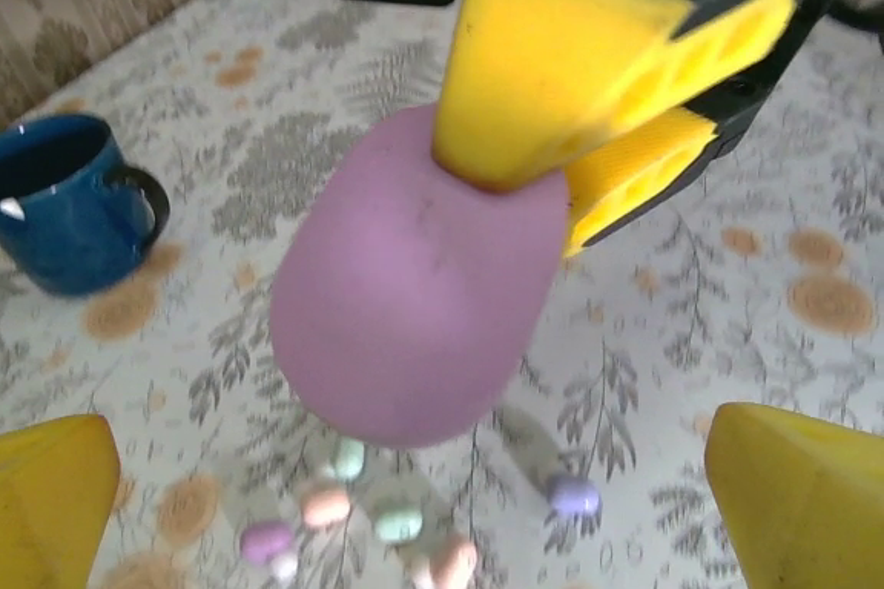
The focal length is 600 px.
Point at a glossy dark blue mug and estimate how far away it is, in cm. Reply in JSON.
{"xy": [48, 221], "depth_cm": 32.8}
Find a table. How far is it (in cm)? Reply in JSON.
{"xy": [700, 282], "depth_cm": 33.0}
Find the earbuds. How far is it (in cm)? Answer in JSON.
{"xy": [324, 508], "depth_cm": 25.2}
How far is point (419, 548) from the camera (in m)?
0.25
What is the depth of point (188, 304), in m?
0.36
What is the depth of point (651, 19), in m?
0.08
